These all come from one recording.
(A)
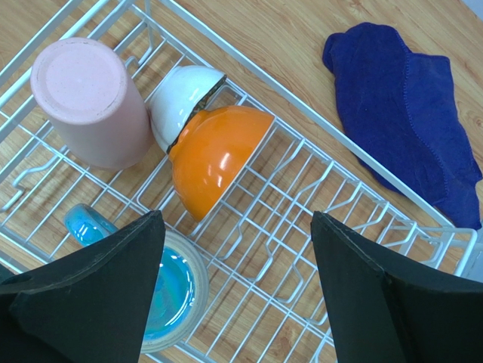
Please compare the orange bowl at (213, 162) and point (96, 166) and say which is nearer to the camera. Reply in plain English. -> The closer one is the orange bowl at (213, 162).
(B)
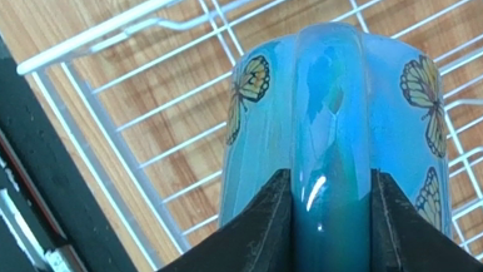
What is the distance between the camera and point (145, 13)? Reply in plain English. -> The depth is 23.8 cm.
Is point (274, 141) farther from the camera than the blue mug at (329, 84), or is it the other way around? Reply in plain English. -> Point (274, 141) is further away.
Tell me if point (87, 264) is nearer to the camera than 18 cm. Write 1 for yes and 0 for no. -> 0
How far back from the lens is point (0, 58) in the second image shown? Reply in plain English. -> Close to 39.5 cm.
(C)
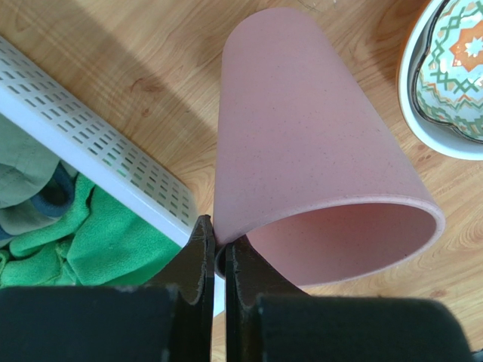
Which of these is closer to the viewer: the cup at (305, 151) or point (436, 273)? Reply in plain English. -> That's the cup at (305, 151).
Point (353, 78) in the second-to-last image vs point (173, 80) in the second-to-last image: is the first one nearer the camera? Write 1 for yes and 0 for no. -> 1
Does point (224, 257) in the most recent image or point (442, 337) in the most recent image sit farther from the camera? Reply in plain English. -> Point (224, 257) in the most recent image sits farther back.
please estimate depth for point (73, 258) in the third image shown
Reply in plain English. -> About 24.6 cm.
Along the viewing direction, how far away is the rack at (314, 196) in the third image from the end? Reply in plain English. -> Roughly 42.7 cm.
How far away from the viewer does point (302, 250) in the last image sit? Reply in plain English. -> Point (302, 250) in the last image sits about 16.4 cm away.
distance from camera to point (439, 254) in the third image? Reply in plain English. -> Roughly 32.0 cm from the viewpoint.
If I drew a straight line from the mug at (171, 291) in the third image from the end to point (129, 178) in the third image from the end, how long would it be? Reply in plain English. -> Around 19.2 cm.
